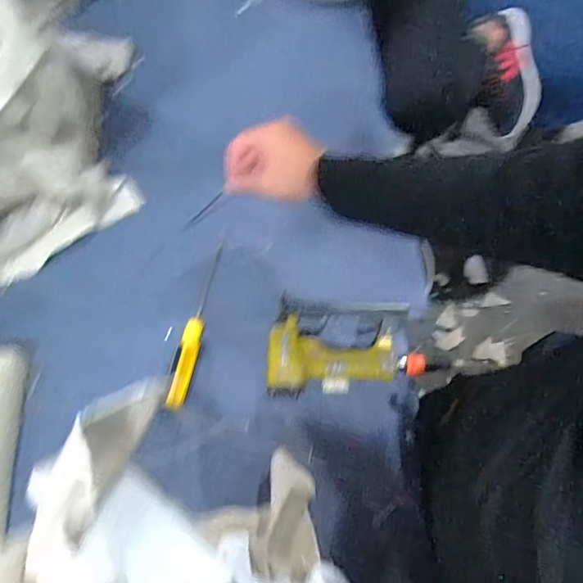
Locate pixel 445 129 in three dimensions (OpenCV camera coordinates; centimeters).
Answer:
(41.5, -43.5, 131.9)

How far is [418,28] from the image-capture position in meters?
1.112

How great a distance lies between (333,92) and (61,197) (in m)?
0.652

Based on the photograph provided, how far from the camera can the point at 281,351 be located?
640 mm

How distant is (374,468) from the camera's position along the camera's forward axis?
64.7 centimetres

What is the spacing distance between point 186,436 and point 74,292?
0.260m

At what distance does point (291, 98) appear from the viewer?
3.675 ft

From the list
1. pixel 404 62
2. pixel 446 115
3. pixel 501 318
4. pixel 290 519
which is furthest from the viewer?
pixel 501 318

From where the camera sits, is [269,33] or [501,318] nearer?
[269,33]

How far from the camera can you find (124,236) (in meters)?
0.711

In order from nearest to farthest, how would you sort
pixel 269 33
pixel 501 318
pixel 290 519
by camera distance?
pixel 290 519 → pixel 269 33 → pixel 501 318

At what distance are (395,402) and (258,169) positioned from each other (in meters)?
0.358

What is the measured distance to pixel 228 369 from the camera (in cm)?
66.8

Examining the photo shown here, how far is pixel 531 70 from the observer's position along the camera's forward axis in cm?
109.3

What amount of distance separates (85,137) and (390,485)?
66.0cm

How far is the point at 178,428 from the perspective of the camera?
643 mm

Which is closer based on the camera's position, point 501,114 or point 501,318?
point 501,114

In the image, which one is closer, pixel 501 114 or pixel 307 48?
pixel 307 48

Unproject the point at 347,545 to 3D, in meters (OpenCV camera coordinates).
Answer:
(0.070, 0.318, 0.615)

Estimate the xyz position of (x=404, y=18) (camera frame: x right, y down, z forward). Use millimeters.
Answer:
(250, -607, 1090)

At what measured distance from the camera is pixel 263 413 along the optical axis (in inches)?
26.00

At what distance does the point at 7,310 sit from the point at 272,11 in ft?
2.339

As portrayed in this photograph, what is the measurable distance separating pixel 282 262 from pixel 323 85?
16.97 inches
